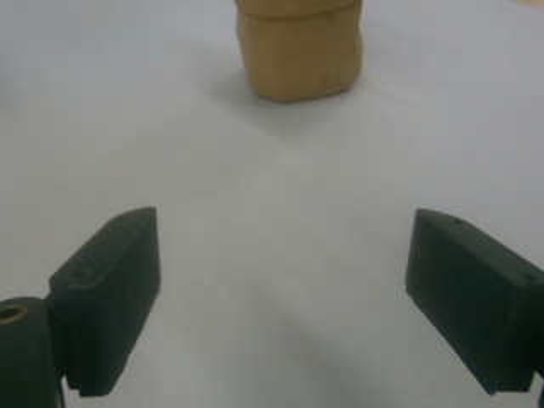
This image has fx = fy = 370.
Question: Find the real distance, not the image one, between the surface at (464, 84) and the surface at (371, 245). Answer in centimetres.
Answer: They're about 15.4 cm apart.

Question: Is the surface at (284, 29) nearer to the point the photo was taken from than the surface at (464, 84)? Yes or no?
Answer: Yes

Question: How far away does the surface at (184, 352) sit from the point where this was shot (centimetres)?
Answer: I'd say 15.2 cm.

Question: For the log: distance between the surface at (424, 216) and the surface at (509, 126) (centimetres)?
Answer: Estimated: 18.4 cm.

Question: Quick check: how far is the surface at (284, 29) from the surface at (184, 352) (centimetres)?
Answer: Straight line: 17.5 cm.

